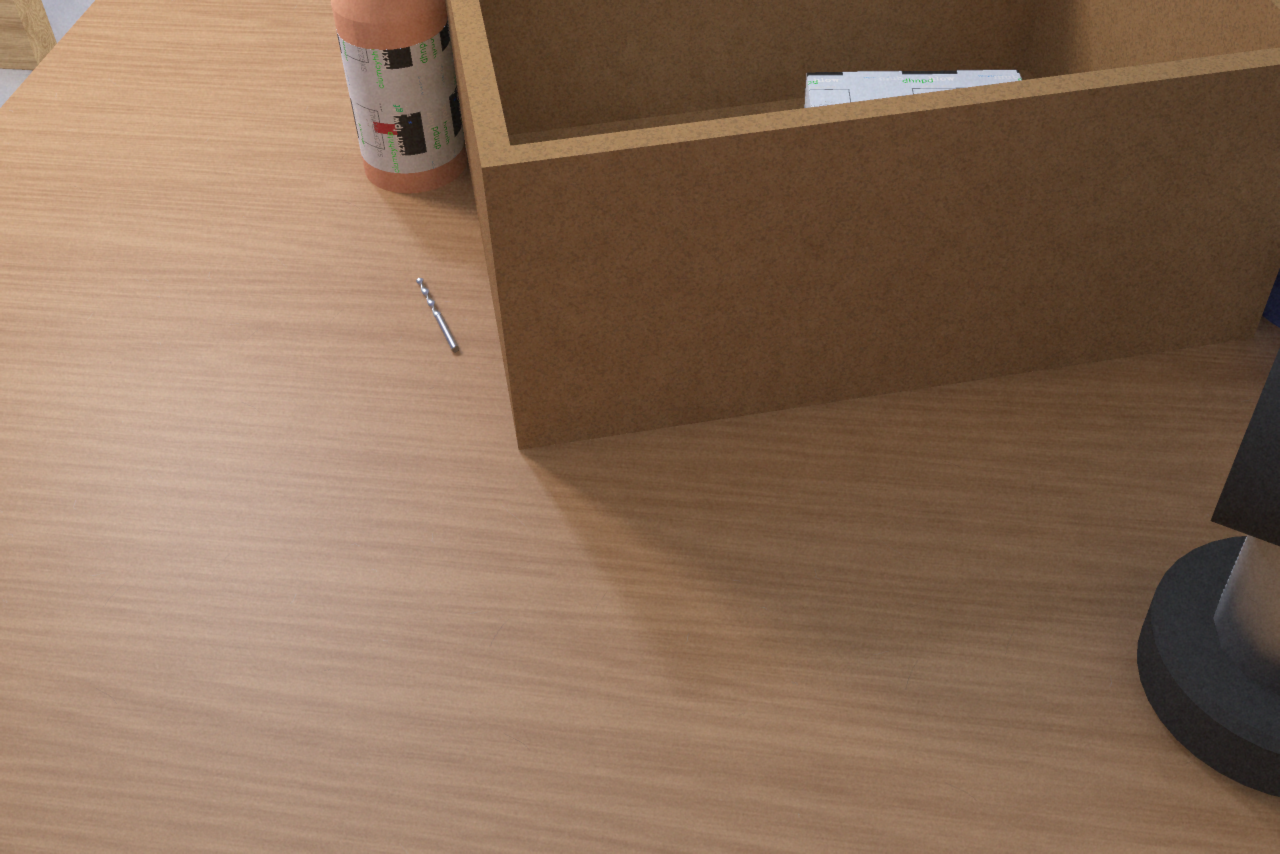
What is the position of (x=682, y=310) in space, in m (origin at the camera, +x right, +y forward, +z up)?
(0.020, 0.652, 0.055)

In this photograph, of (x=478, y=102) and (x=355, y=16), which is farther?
(x=355, y=16)

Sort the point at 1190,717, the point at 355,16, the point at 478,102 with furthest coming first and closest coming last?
the point at 355,16, the point at 478,102, the point at 1190,717

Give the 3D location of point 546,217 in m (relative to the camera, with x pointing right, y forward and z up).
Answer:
(-0.041, 0.600, 0.092)

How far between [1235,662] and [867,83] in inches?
16.22

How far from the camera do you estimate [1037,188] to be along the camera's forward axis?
0.640 meters

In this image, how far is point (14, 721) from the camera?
0.589 meters

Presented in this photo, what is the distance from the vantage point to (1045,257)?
0.671 metres

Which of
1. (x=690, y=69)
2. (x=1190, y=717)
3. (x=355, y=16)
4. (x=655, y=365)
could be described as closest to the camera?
(x=1190, y=717)

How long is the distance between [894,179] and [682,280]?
10.7 centimetres

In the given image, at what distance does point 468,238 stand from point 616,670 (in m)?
0.329

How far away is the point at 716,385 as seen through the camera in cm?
69.0

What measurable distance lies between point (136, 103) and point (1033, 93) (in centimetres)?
62.9

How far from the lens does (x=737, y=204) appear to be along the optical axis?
61.4 centimetres

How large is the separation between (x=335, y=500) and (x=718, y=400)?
198 millimetres

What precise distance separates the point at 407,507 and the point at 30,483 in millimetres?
194

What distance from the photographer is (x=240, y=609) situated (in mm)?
629

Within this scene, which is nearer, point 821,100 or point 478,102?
point 478,102

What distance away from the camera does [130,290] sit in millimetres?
799

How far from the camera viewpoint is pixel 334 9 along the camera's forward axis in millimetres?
791

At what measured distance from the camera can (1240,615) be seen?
538mm

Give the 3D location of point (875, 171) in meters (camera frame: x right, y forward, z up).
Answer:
(0.106, 0.616, 0.115)

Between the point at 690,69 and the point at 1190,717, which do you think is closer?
the point at 1190,717
